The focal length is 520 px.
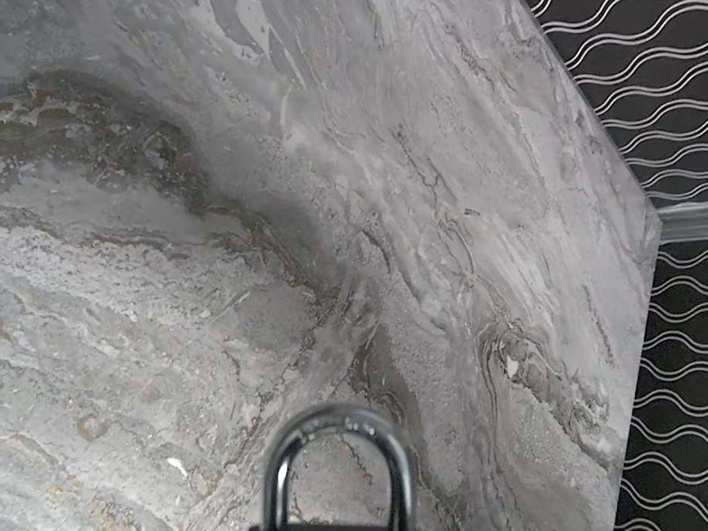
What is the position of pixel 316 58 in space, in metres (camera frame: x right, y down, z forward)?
(-0.026, -0.127, 0.348)

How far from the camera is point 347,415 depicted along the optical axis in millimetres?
86

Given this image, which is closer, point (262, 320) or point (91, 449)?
point (91, 449)

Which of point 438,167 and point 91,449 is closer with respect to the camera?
point 91,449

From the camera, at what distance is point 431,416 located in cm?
41.2

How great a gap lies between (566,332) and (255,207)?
399 millimetres

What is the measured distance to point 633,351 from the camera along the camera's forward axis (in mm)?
684

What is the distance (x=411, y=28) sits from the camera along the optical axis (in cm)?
41.3

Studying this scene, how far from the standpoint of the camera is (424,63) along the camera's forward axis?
0.42 meters

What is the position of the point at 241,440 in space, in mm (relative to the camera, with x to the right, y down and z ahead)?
(-67, 97, 299)

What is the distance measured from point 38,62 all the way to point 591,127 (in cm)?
56.3

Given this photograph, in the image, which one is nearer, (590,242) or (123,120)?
(123,120)

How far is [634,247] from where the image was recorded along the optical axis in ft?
2.27

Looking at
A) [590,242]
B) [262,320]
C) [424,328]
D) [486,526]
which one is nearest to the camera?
[262,320]

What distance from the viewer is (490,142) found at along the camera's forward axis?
1.572 ft

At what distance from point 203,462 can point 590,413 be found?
0.48m

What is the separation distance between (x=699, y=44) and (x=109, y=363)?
0.62 metres

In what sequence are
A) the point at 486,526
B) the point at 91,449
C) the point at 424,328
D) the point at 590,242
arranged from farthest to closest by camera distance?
the point at 590,242, the point at 486,526, the point at 424,328, the point at 91,449

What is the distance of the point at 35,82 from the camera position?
0.24 meters

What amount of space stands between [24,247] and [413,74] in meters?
0.30

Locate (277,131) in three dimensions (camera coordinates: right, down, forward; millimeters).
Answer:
(-48, -77, 325)

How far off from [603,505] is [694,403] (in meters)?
0.19

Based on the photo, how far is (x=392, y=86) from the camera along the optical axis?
1.298 feet
